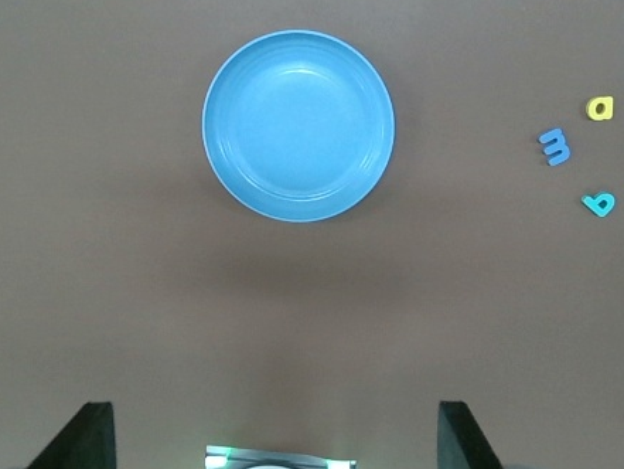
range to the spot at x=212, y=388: 694mm
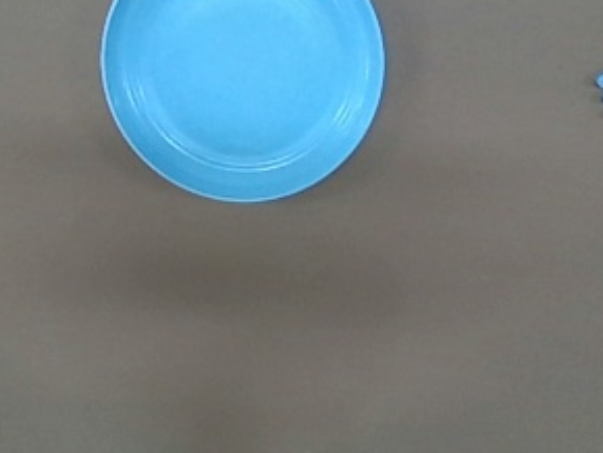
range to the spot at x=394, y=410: 679mm
